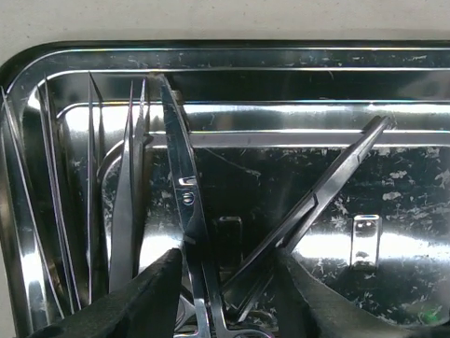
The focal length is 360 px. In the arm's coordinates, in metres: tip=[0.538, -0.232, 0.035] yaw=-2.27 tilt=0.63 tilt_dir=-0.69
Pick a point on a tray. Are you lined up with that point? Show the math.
Tray: at (252, 54)
Spot straight below the gripper: (229, 244)
Gap right in the picture ≈ 0.009 m
Gap up in the picture ≈ 0.078 m
Picture right, in the arm's axes = (cos(yaw), sin(yaw)) = (cos(-2.27), sin(-2.27)) = (-0.644, -0.765)
Picture up, in the arm's axes = (-sin(yaw), cos(yaw)) = (0.765, -0.644)
Move = gap right × picture right + gap up × picture up = 0.009 × (-0.644, -0.765) + 0.078 × (0.765, -0.644) = (0.054, -0.057) m
Target = tip + move = (0.538, -0.232) + (0.054, -0.057) = (0.592, -0.289) m
Distance to move = √(0.054² + (-0.057)²) = 0.079 m
Lined up (within 0.02 m)? 0.079 ≥ 0.02, so no
